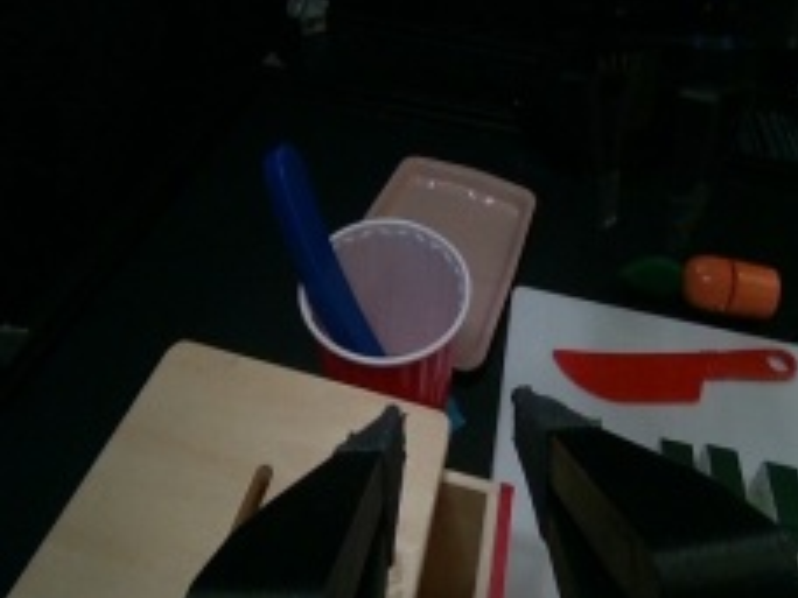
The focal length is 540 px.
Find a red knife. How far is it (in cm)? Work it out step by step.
Pixel: (610, 375)
Edge pixels: (569, 376), (796, 373)
Apparent size = √((796 − 569)² + (376 − 373)²) = 227 px
Real size ≈ 18.3 cm
Distance = focal length × real size ÷ apparent size = 540 × 18.3 ÷ 227 = 43.5 cm
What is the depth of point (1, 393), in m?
0.372
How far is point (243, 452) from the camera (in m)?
0.237
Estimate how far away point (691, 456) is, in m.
0.327
